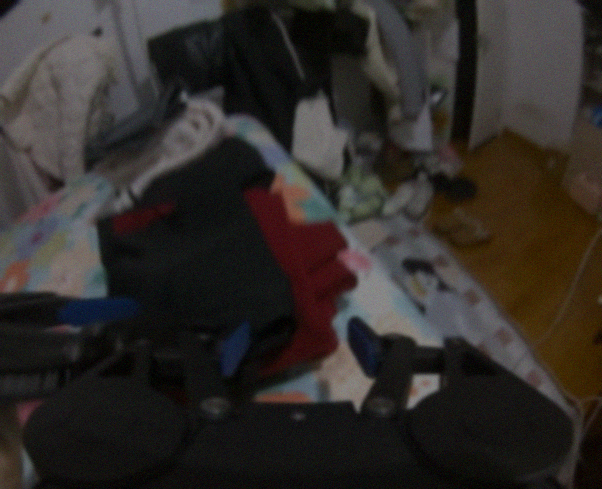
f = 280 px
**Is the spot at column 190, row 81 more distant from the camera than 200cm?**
no

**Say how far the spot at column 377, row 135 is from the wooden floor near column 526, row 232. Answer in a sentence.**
In the real scene, the spot at column 377, row 135 and the wooden floor near column 526, row 232 are separated by 97.8cm, point to point.

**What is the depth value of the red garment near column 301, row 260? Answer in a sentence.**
The red garment near column 301, row 260 appears at a camera distance of 22.4cm.

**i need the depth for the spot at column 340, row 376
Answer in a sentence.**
The spot at column 340, row 376 lies at roughly 20.3cm from the camera.

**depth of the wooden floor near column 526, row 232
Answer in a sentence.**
The wooden floor near column 526, row 232 appears at a camera distance of 112.5cm.

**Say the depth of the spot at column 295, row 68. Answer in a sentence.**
Along the camera's viewing axis, the spot at column 295, row 68 is 88.9cm out.

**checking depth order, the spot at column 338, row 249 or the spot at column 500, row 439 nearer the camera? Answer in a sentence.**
Of the spot at column 338, row 249 and the spot at column 500, row 439, the one in front from the camera's view is the spot at column 500, row 439.

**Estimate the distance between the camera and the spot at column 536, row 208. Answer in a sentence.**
From where the picture was taken, the spot at column 536, row 208 is about 125.8cm away.

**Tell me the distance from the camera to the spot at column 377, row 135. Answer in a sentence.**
The range from the camera to the spot at column 377, row 135 is 137.1cm.

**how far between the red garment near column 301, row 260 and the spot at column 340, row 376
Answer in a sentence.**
distance from the red garment near column 301, row 260 to the spot at column 340, row 376 is roughly 9.7cm

